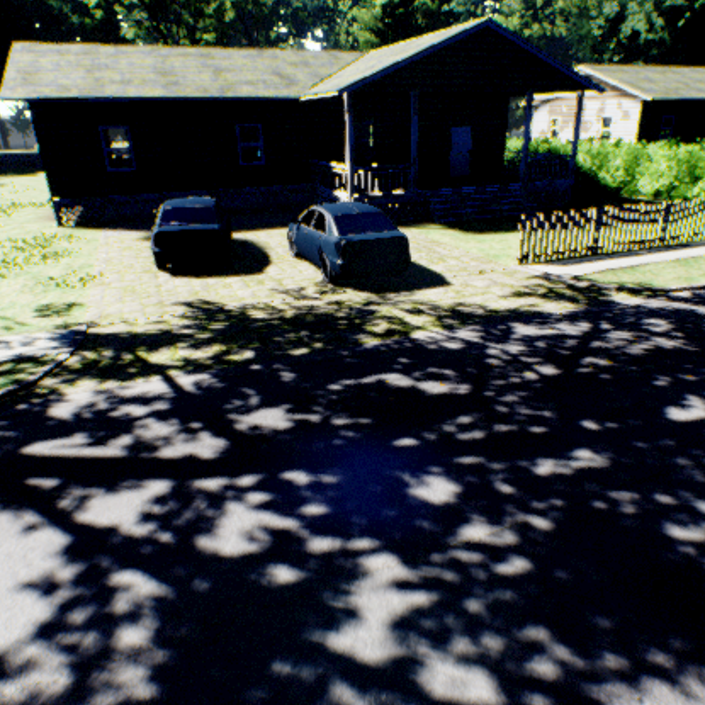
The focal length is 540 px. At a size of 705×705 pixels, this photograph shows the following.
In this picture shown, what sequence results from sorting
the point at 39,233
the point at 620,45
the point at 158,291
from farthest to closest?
the point at 620,45, the point at 39,233, the point at 158,291

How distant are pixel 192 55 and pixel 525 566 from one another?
85.1ft

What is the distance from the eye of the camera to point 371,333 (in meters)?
9.71

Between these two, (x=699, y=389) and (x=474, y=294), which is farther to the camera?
(x=474, y=294)

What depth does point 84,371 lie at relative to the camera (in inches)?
342

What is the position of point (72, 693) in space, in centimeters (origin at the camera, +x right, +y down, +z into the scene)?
(-190, 232, 378)

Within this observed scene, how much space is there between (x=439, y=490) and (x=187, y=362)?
195 inches

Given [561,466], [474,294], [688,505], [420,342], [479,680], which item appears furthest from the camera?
[474,294]

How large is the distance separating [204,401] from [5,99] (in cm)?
1666

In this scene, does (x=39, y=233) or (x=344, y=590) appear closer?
(x=344, y=590)

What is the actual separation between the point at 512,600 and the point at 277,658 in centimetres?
186

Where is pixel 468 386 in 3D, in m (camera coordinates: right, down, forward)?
(1.68, 0.49, 7.77)

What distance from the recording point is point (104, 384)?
8.23 metres

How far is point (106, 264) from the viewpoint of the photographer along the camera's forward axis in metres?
15.5

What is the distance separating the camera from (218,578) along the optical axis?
4662mm

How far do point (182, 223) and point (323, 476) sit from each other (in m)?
10.2

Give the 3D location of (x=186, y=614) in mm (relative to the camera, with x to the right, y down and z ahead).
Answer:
(-1301, 2061, 4341)

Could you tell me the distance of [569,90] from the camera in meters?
21.2

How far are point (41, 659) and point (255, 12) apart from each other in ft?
281

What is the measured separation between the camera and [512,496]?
18.0 feet

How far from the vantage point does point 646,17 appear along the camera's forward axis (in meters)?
49.6

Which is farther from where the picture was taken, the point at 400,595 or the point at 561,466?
the point at 561,466

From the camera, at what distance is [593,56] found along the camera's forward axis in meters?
58.5
